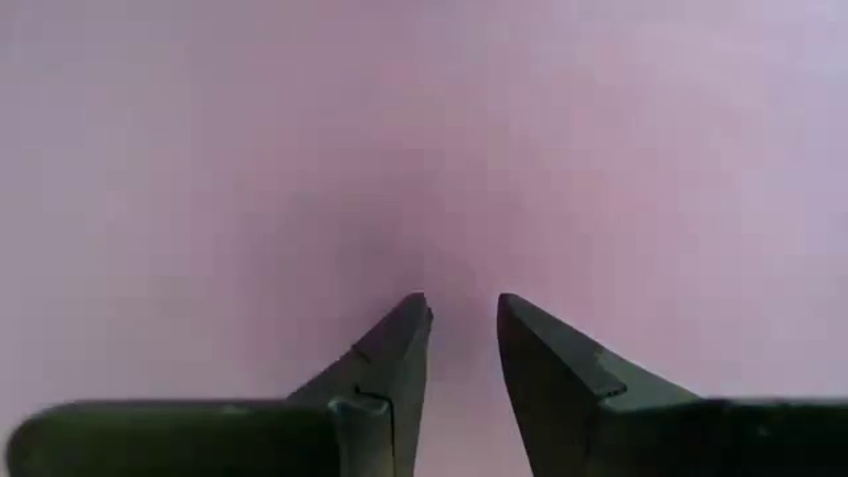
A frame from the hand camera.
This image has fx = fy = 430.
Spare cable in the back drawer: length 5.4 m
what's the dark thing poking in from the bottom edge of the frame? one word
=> Gripper
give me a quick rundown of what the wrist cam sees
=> Two dark gripper fingers come up from the bottom with a gap between their tips. Behind them is a plain, blurry pinkish-mauve surface that fills the rest of the frame. No separate object is clearly visible.
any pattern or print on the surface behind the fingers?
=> No clear pattern or print, just a smooth, blurry surface with soft shading.
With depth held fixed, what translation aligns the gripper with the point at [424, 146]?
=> Left 11 mm, up 41 mm
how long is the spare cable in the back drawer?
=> 5.4 m long
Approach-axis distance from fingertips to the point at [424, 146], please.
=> Approx. 17 mm
